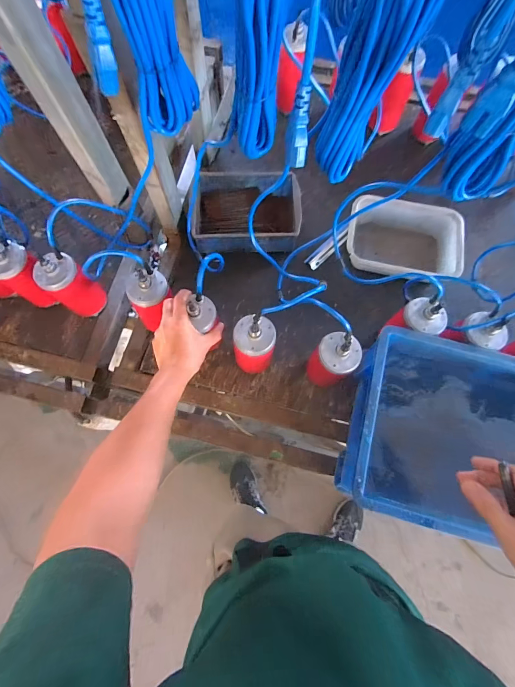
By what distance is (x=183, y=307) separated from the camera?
531mm

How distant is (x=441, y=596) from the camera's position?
1188mm

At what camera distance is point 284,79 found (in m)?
0.84

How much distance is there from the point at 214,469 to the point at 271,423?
76.3cm

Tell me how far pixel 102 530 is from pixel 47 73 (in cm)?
56.3

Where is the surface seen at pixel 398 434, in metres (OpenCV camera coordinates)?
(0.293, 0.189, 0.671)

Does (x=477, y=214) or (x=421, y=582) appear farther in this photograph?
(x=421, y=582)

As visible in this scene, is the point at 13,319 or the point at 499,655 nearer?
the point at 13,319

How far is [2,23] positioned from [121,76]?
0.12 metres

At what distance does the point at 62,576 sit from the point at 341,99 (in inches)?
20.53

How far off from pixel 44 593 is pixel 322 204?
2.782ft

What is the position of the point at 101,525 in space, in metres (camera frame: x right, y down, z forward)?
(-0.167, 0.195, 0.340)

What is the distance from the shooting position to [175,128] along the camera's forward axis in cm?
41.6

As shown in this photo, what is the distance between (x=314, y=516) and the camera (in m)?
1.25

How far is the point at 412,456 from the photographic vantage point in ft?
2.16

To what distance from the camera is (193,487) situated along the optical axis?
1280mm

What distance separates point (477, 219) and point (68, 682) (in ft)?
3.40

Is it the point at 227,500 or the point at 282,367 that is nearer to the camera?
the point at 282,367

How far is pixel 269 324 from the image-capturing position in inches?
21.90

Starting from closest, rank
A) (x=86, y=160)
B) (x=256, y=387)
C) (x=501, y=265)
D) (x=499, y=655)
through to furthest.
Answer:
(x=86, y=160)
(x=256, y=387)
(x=501, y=265)
(x=499, y=655)

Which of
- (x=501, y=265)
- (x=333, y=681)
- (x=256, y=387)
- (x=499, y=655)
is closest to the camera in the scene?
(x=333, y=681)

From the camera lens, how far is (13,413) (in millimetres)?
1338

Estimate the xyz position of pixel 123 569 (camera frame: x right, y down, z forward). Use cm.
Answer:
(-12.6, 21.0, 29.8)
